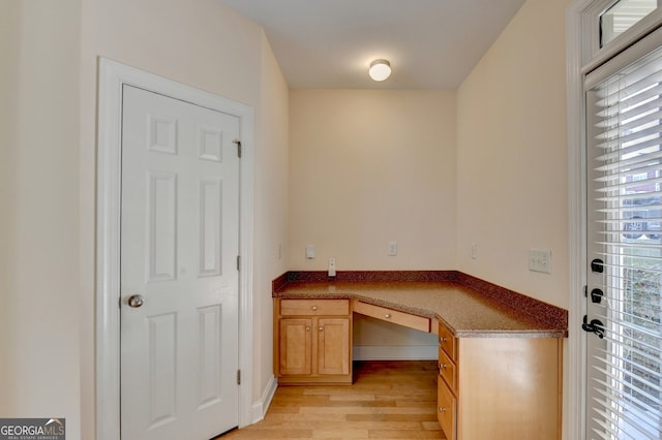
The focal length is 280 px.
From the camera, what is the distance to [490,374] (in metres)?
1.45

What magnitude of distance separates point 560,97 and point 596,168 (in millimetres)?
445

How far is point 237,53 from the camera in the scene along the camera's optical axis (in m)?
1.89

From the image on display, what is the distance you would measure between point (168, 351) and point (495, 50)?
2979mm

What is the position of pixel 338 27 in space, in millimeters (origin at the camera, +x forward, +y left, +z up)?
(1985, -54, 1348)

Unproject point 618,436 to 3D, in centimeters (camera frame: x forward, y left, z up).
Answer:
(117, -118, -89)

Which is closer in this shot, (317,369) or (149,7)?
(149,7)

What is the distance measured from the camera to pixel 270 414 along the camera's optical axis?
2012mm

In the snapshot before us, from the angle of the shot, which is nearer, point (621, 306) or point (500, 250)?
point (621, 306)

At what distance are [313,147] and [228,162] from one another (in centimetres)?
118

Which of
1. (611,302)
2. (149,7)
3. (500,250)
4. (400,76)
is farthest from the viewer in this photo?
(400,76)

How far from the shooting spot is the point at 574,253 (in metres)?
1.34

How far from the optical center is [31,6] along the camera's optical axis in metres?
0.55

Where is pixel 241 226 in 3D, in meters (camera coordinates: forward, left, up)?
(1.88, 0.59, -0.04)

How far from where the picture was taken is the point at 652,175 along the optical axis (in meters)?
1.05

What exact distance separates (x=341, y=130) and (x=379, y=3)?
1163 millimetres

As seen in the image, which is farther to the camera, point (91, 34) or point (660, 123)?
point (91, 34)

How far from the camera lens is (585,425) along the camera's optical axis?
4.30 feet

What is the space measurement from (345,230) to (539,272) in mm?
1606

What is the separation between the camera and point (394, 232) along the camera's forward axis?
2.82 meters

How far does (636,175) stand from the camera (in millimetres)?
1099

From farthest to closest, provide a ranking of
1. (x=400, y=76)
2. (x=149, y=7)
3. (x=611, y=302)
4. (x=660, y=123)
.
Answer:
1. (x=400, y=76)
2. (x=149, y=7)
3. (x=611, y=302)
4. (x=660, y=123)

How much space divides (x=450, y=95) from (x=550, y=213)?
5.85 ft
